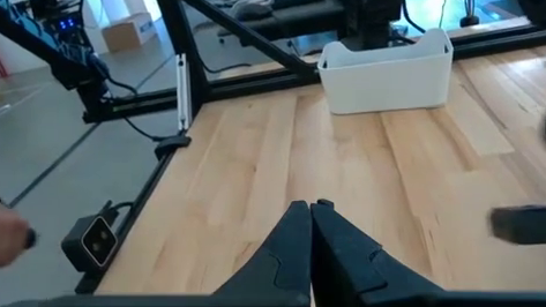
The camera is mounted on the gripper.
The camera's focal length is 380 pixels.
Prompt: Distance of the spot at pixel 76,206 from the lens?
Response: I'd say 208.1 centimeters.

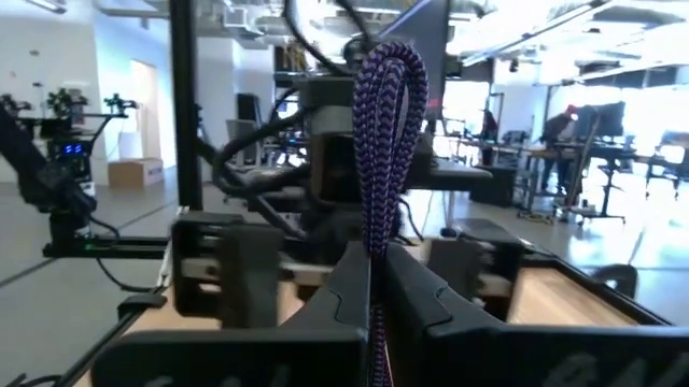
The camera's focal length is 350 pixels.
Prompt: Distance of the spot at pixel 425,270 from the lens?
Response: I'd say 8.3 centimeters.

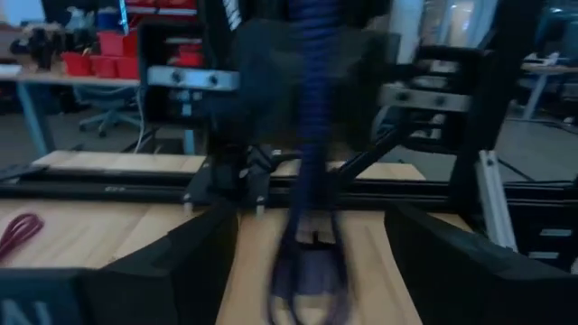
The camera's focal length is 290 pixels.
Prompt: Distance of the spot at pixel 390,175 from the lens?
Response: I'd say 55.7 centimeters.

